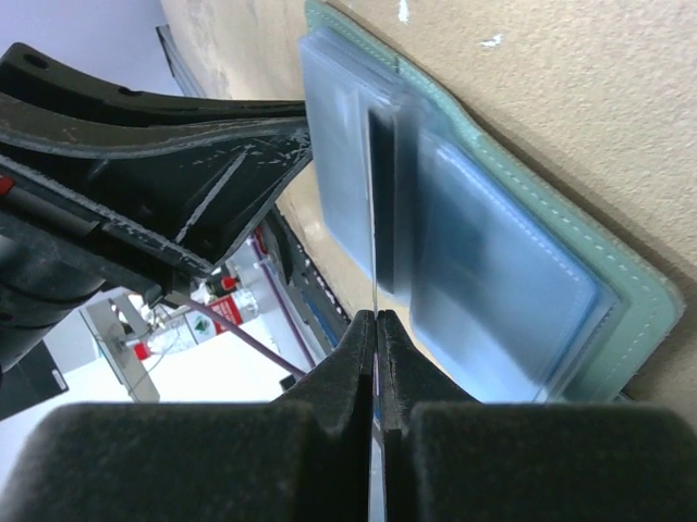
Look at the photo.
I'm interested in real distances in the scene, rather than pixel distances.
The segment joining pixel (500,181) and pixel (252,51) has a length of 223 millimetres.
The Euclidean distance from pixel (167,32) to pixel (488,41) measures 608 millimetres.
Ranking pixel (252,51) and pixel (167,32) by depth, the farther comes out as pixel (167,32).
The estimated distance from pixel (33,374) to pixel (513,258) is 1364 millimetres.
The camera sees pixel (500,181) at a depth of 111 millimetres.
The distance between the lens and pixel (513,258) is 112 millimetres.
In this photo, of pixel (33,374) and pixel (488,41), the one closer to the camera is pixel (488,41).
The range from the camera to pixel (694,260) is 79 millimetres.
